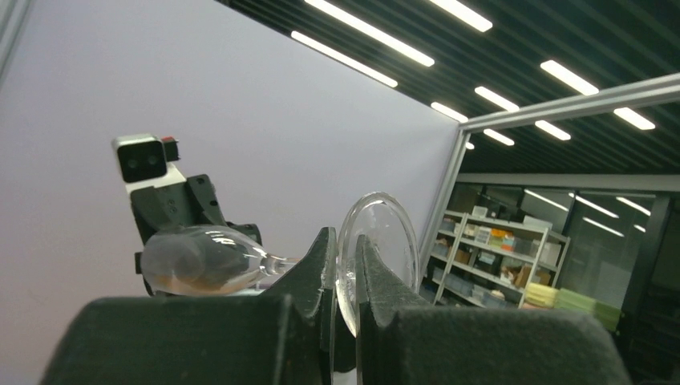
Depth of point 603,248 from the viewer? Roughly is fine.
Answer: Approximately 388 cm.
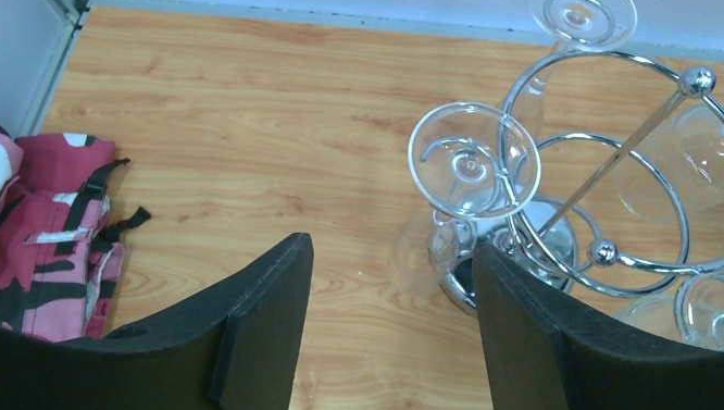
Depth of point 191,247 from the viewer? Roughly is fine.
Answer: Approximately 47 cm.
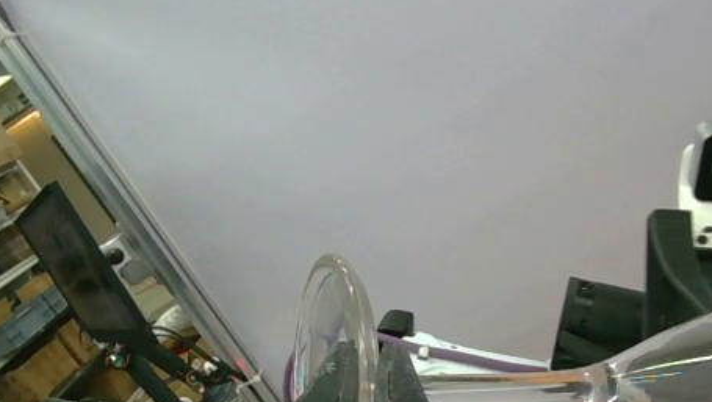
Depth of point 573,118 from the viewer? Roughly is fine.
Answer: Approximately 76 cm.
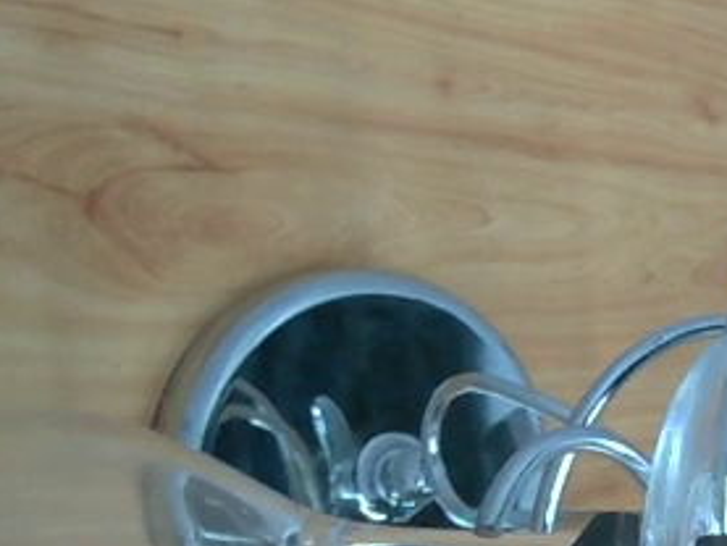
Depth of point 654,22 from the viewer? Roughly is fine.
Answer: Approximately 52 cm.
